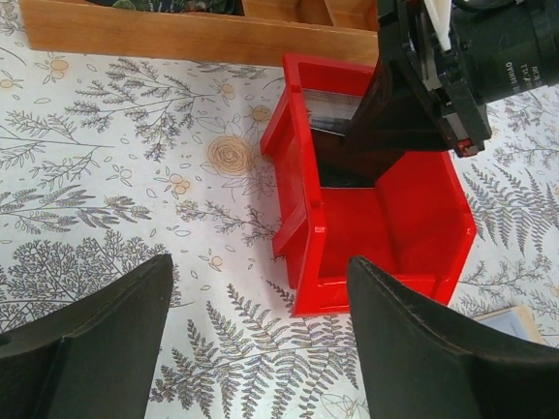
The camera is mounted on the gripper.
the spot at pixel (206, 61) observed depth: 38 centimetres
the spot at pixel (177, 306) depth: 28 centimetres
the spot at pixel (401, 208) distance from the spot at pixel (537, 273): 16 centimetres
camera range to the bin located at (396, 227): 35 centimetres
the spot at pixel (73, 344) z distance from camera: 7 centimetres
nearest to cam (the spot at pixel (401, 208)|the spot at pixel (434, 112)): The spot at pixel (434, 112)
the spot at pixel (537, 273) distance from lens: 39 centimetres
